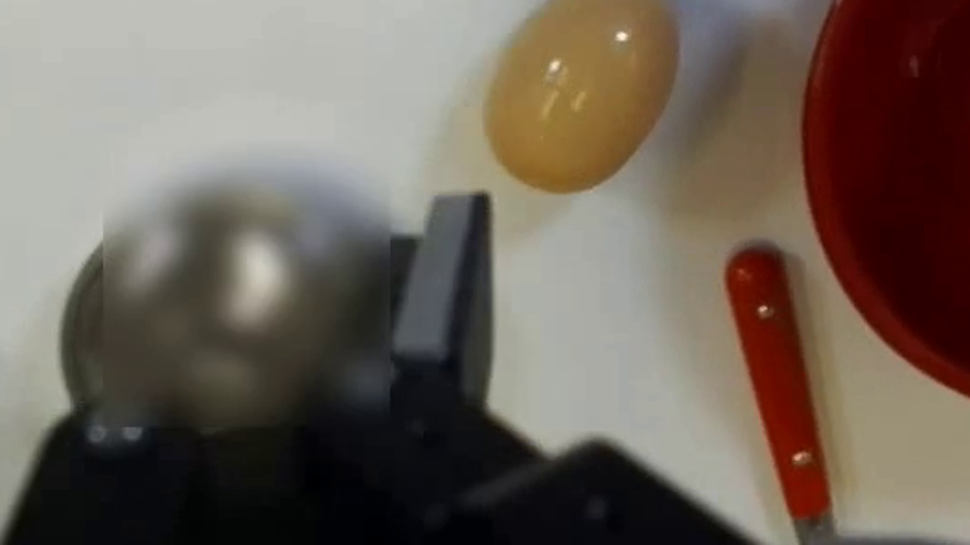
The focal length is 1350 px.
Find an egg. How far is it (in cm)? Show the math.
Location: (578, 89)
Edges: (508, 43), (658, 118)
Span in the image = √((658 − 508)² + (118 − 43)²) = 168 px
Physical span ≈ 4.4 cm
Depth = focal length × physical span / span in the image = 1350 × 4.4 / 168 = 35.4 cm
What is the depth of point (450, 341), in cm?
12.6
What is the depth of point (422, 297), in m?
0.13
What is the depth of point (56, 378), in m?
0.41
